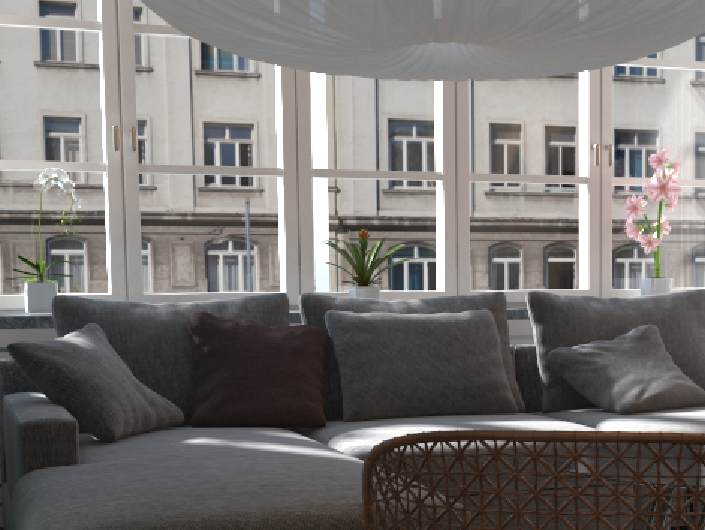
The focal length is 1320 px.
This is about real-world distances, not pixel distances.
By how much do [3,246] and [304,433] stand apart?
57538 mm

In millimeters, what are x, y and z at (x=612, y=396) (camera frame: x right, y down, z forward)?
(955, 477, 4788)

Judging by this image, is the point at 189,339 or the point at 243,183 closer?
the point at 189,339

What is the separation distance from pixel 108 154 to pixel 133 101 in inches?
9.1

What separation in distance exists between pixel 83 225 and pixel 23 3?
9667 mm

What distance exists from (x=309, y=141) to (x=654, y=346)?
163cm

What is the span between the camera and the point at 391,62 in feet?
10.9

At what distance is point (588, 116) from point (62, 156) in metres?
56.1

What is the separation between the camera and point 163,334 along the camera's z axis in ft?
15.3

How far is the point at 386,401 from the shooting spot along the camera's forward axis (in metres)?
4.66

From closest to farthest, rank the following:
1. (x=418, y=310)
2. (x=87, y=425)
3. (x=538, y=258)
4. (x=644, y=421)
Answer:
(x=87, y=425), (x=644, y=421), (x=418, y=310), (x=538, y=258)

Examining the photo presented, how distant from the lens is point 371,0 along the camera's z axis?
2.74m

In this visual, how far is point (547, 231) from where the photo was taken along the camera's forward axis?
54.6m

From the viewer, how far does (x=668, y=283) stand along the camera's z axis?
5.77 meters

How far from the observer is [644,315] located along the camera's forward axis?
5.25m

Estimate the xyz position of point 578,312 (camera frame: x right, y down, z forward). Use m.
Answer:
(0.89, 0.18, 5.18)

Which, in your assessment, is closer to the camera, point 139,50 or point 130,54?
point 130,54

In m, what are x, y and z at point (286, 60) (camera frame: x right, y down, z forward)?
(-0.15, -0.48, 3.30)

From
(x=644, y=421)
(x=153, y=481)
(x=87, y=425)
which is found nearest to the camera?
(x=153, y=481)

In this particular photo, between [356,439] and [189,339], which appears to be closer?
[356,439]

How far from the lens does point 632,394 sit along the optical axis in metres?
4.75

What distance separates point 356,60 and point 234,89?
2240 inches

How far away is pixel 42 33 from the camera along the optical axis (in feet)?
198
